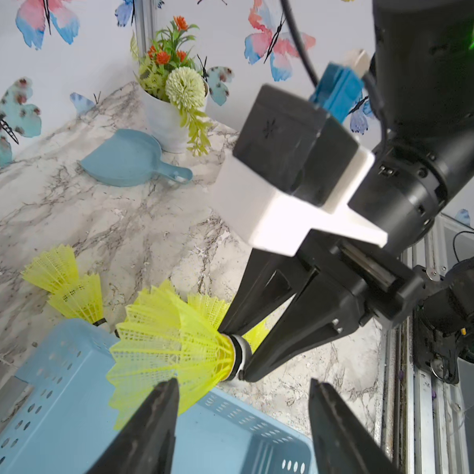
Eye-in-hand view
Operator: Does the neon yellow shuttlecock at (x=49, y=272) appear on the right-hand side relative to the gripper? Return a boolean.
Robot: False
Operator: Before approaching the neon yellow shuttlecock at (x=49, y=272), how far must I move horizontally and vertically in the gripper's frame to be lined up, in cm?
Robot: 24.7 left, then 9.9 down
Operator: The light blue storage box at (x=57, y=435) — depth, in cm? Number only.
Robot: 28.9
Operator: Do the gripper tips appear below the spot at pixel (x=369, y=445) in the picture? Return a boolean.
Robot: False
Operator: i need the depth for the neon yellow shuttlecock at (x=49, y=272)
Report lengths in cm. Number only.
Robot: 34.2
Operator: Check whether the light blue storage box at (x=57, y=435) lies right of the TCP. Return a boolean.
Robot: False
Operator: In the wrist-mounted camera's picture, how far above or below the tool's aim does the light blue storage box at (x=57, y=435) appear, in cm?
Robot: 21.9 down
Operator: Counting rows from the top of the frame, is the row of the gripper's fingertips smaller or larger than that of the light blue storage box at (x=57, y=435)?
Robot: Smaller
